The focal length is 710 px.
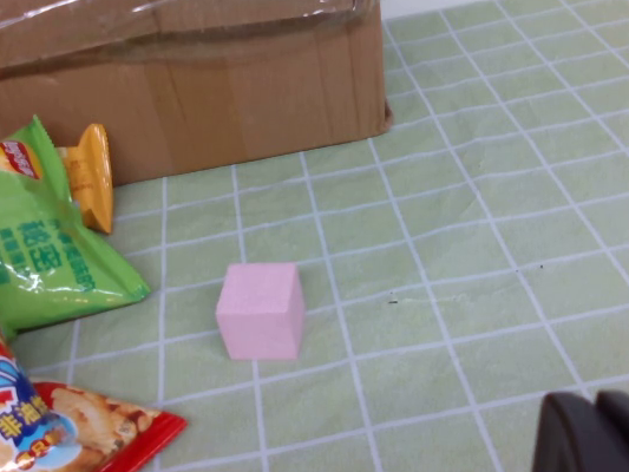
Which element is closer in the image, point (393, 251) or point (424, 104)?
point (393, 251)

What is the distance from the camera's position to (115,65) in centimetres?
44.2

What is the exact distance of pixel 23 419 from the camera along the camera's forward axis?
11.42 inches

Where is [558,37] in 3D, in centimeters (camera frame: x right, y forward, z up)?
(20.4, 61.0, 16.6)

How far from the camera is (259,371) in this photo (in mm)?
365

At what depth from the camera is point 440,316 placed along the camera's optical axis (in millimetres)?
380

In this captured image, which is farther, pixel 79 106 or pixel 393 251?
pixel 79 106

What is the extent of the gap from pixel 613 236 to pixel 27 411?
0.322 m

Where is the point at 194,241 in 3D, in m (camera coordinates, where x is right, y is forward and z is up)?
(-0.076, 0.452, -0.003)

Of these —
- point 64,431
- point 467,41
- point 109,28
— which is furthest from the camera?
point 467,41

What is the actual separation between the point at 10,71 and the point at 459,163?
0.953 ft

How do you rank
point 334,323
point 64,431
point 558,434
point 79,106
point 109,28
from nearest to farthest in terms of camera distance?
point 558,434
point 64,431
point 334,323
point 109,28
point 79,106

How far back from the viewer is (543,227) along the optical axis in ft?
1.402

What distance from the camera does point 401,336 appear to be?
1.221 ft

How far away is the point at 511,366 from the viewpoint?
351mm

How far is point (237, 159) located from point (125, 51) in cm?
10.9

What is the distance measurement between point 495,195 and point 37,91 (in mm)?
293

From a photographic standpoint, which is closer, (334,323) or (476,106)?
(334,323)

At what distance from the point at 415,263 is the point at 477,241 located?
0.041 m

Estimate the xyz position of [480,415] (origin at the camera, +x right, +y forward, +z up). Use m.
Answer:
(0.077, 0.331, -0.083)

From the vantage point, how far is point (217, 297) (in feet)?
1.345

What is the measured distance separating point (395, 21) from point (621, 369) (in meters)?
0.421

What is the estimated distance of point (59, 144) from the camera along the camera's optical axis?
1.558 ft
